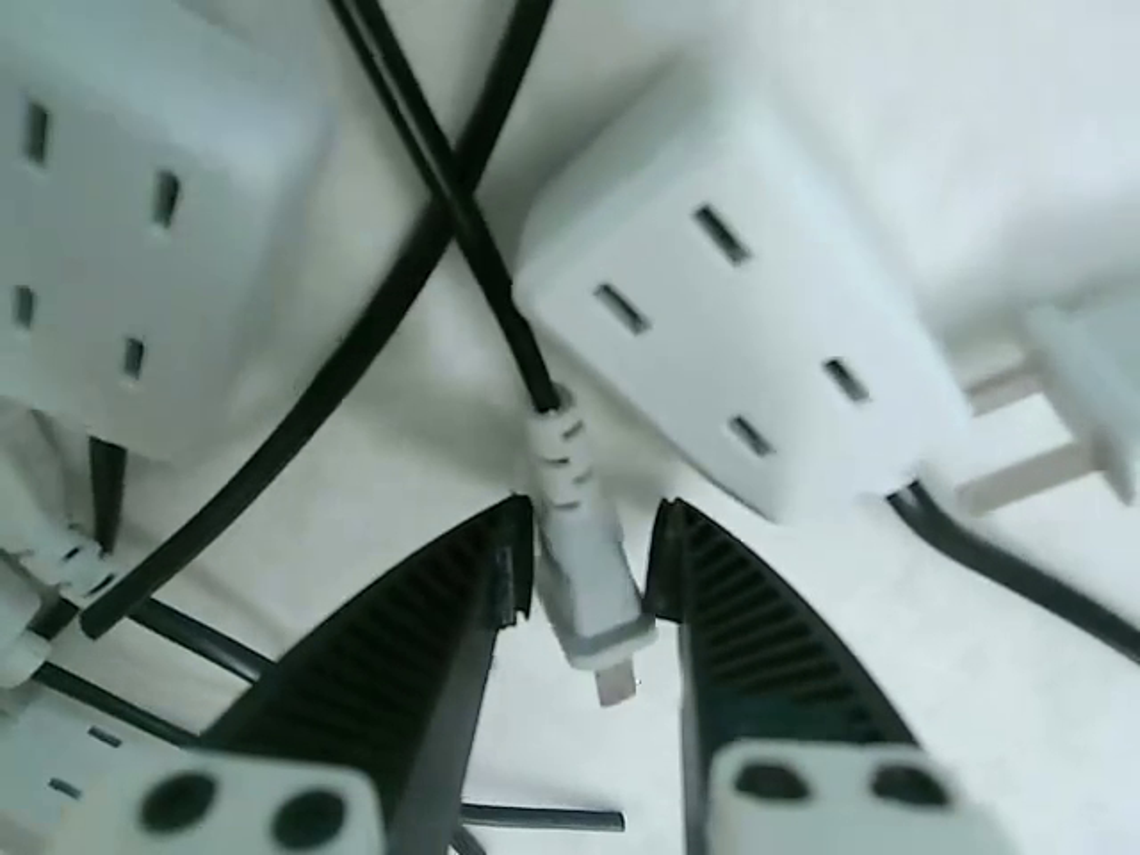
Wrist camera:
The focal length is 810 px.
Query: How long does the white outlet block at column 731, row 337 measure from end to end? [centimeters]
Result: Around 5 centimeters.
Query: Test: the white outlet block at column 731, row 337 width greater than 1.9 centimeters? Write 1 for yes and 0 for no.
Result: 1
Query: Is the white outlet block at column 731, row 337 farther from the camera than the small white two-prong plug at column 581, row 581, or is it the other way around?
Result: The small white two-prong plug.
